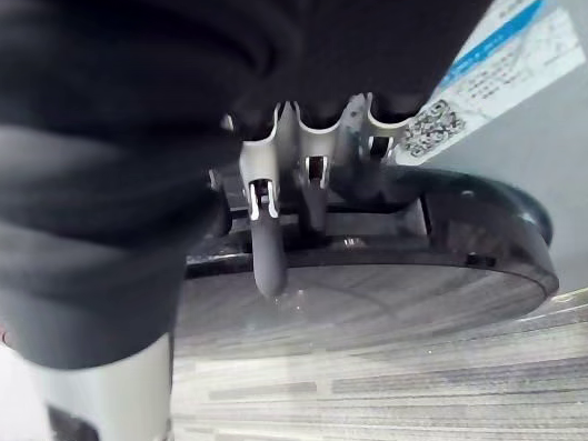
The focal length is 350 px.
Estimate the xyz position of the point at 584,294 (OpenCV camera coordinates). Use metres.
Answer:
(0.356, 0.094, 0.468)

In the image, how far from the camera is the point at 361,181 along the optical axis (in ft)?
0.614

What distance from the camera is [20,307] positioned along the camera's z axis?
5.6 centimetres

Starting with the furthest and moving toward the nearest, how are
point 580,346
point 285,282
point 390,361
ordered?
1. point 390,361
2. point 580,346
3. point 285,282

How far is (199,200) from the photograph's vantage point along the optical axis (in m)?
0.067

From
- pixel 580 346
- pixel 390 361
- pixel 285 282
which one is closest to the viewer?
pixel 285 282

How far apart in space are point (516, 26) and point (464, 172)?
86mm

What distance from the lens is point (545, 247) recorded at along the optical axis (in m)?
0.259

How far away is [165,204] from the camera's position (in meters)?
0.061

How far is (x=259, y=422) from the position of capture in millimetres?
902

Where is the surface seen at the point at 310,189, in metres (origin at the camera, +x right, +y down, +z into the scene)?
(0.007, -0.014, 0.160)

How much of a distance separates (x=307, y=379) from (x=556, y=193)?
2.271 feet

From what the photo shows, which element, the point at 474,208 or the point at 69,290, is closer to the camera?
the point at 69,290

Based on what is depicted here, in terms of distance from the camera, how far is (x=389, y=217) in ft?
0.658

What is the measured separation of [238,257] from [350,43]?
12.6 centimetres

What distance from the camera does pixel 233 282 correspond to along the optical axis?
193mm

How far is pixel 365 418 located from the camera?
0.685 meters

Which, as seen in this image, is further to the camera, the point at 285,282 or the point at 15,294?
the point at 285,282

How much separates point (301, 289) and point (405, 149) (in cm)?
9.8

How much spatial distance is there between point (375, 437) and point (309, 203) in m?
0.668

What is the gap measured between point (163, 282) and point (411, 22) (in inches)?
2.54

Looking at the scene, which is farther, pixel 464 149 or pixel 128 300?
pixel 464 149

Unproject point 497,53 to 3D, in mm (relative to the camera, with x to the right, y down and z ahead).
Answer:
(84, -69, 164)
